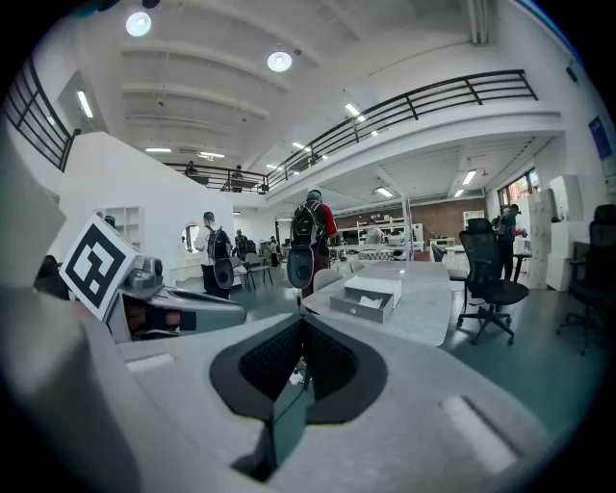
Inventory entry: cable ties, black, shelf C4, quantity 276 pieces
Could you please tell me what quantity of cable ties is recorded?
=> The recorded quantity is 276 pieces.
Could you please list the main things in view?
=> There are people, tables, office chairs, an open box, a black-and-white square marker, ceiling lights and an upper walkway with a railing.
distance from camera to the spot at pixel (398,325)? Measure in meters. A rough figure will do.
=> Estimated at 0.4 m.
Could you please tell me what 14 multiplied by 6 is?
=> It is 84.
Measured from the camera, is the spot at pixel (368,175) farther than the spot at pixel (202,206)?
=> yes
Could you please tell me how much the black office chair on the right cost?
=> I'm sorry, but I can't tell the chair's price from a photo.
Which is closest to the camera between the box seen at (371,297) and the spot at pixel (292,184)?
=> It's the box seen at (371,297).
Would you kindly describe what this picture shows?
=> It is a wide fisheye view of a bright, high-ceilinged workspace with people, tables and chairs, seen past a gripper with dark jaws in the foreground.
